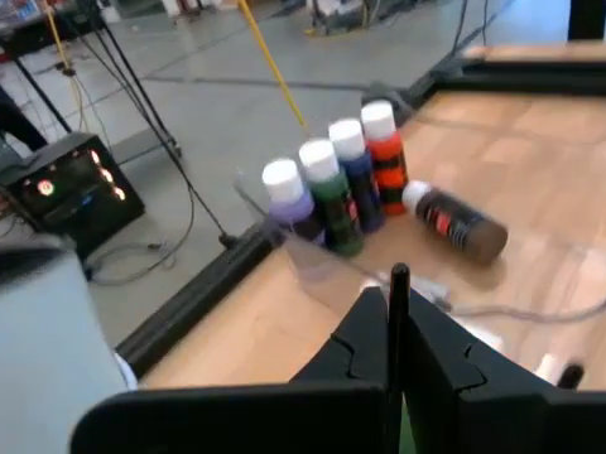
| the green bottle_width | 3 cm |
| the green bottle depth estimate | 31 cm |
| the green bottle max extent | 10 cm |
